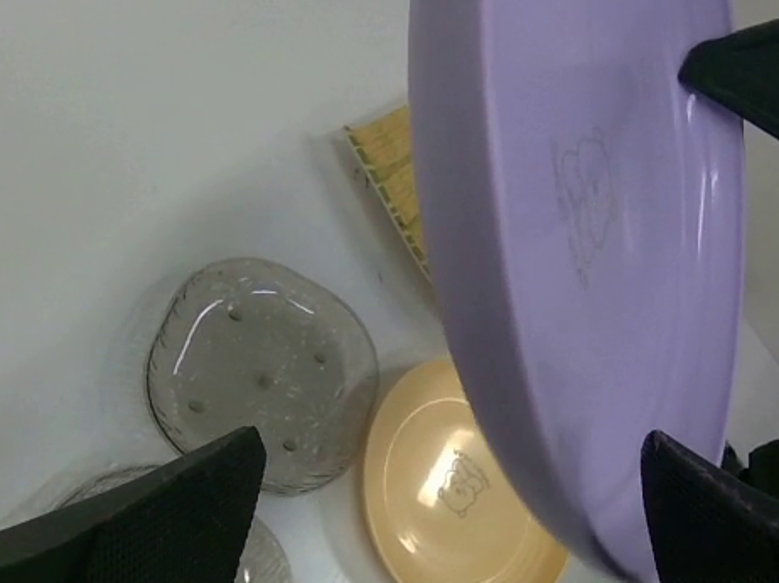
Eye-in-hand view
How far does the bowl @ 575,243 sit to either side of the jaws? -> 3.2 cm right.
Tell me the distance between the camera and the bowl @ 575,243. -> 17.5 cm.
